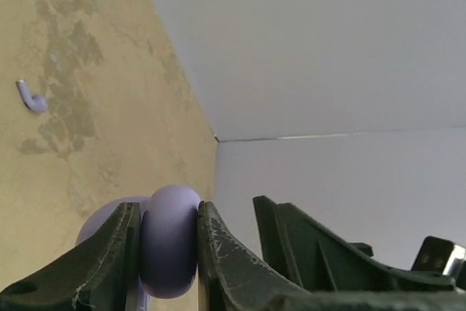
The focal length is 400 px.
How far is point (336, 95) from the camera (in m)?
0.808
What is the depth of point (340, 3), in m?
0.615
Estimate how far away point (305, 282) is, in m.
0.260
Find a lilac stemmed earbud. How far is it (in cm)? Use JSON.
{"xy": [35, 103], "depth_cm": 32.5}
